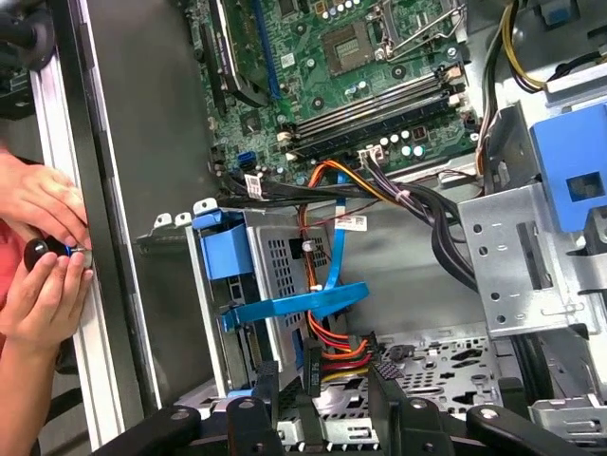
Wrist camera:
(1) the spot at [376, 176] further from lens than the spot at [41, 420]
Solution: no
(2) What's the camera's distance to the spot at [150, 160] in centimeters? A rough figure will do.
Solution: 29 cm
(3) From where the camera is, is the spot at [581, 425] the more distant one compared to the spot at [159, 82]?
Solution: no
